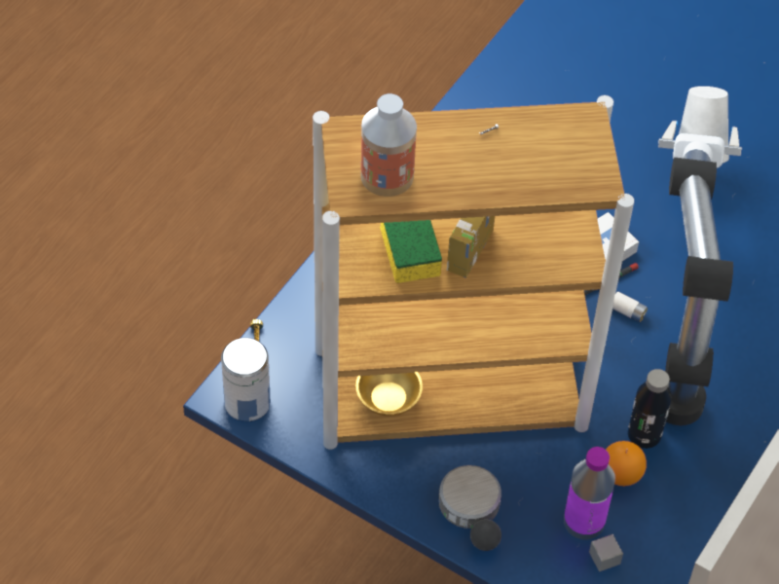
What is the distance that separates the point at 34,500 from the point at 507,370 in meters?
1.039

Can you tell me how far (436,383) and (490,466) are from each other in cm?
15.0

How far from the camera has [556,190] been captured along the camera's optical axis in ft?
8.002

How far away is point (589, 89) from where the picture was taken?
3.232m

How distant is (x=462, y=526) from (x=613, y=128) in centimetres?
77.2

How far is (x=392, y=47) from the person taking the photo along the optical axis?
13.640 feet

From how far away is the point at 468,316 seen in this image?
2.738 m

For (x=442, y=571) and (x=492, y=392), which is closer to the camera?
(x=492, y=392)

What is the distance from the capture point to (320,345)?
2.893 metres

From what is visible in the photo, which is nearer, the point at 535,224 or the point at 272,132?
the point at 535,224

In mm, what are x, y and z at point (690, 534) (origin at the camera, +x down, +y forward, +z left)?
(336, 2759, -417)

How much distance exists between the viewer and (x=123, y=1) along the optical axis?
421.4cm

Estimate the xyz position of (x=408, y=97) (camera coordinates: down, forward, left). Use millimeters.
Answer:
(-397, 4077, -39)

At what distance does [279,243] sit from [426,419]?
3.555 ft

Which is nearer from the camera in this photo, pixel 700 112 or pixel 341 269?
pixel 341 269

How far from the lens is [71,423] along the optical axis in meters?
3.603

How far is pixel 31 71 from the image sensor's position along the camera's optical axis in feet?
13.427
